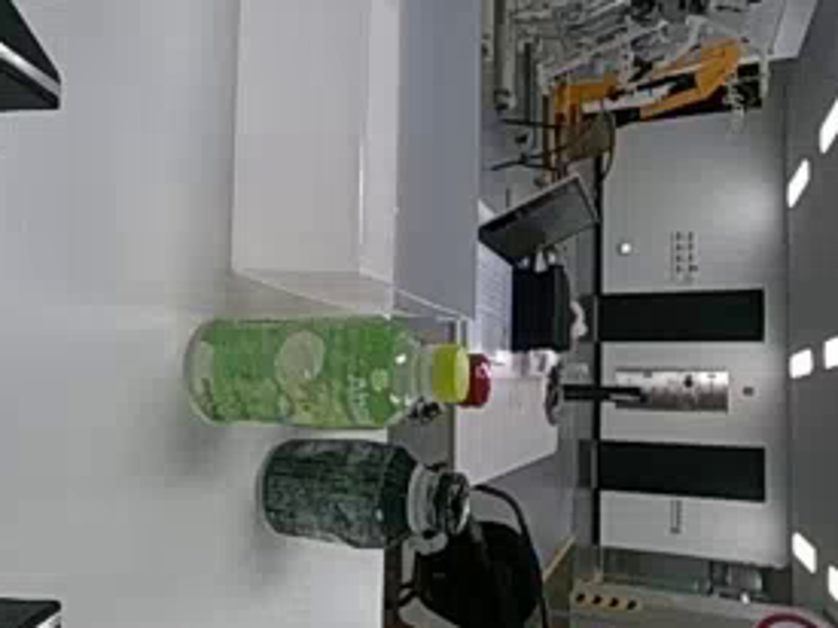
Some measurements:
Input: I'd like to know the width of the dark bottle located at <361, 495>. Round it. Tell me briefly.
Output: 6 centimeters wide.
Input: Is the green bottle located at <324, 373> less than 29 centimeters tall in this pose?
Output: Yes.
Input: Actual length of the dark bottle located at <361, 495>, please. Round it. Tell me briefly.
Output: About 14 centimeters, I think.
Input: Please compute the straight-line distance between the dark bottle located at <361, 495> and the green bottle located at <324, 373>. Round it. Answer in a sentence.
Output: My estimate is 10 centimeters.
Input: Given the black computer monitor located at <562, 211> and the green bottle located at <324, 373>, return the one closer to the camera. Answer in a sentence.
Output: That's the green bottle.
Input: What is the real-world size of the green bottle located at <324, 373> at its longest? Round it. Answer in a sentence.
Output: It's 16 centimeters long.
